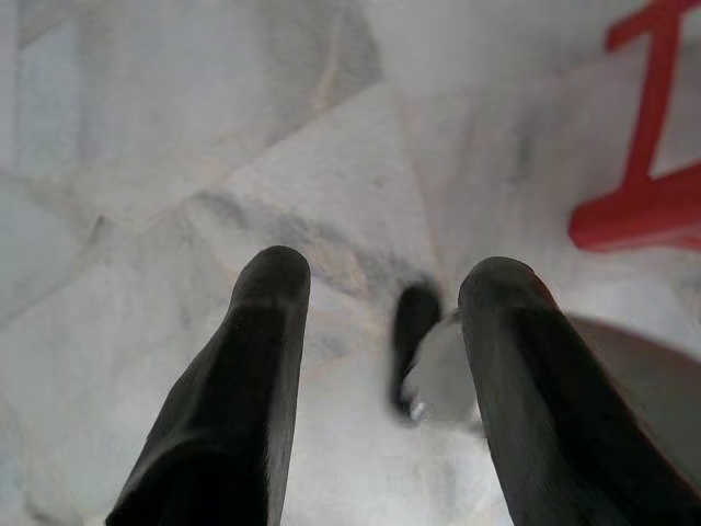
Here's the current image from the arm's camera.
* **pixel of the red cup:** can't see any red cup
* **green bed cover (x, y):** not in the image
